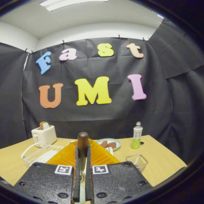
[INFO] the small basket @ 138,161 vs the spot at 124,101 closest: small basket @ 138,161
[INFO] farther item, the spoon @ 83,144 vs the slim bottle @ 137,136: slim bottle
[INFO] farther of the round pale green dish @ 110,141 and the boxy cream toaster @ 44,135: round pale green dish
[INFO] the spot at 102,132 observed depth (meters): 0.88
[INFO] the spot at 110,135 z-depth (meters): 0.88
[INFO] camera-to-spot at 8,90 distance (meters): 0.62
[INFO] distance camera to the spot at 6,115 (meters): 0.57
